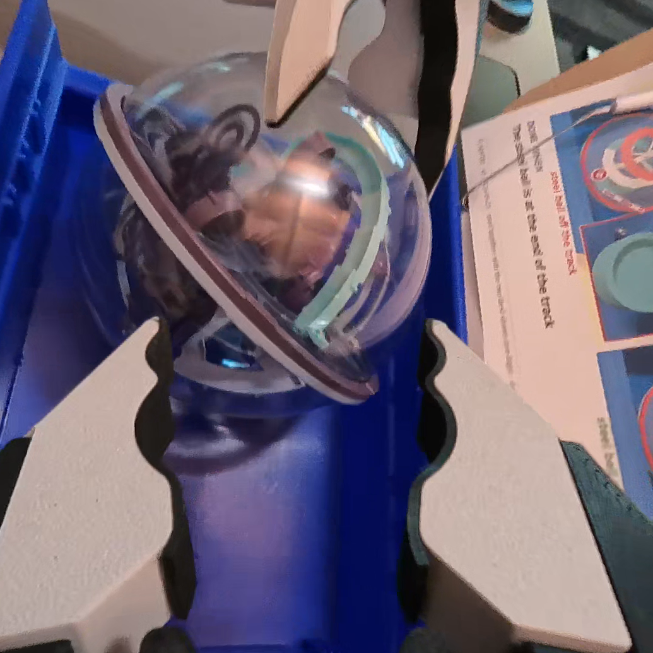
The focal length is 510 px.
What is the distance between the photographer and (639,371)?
0.704ft

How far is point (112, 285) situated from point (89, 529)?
12.2 centimetres

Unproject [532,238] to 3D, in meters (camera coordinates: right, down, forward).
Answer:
(0.096, -0.040, 0.254)

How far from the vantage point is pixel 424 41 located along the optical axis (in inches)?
9.30

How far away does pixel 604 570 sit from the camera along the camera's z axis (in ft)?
0.22

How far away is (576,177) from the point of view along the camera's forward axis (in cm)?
25.9

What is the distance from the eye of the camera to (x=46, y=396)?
0.25 meters

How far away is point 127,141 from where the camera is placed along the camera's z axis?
0.15 metres

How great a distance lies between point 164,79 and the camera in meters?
0.18

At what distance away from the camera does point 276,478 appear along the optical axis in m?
0.28

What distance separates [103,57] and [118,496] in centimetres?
35.1

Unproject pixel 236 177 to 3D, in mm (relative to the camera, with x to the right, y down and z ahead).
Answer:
(-29, -45, 160)

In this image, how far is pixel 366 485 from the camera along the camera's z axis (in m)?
0.27

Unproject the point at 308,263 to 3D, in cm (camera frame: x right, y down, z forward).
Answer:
(-0.7, -1.9, 16.1)
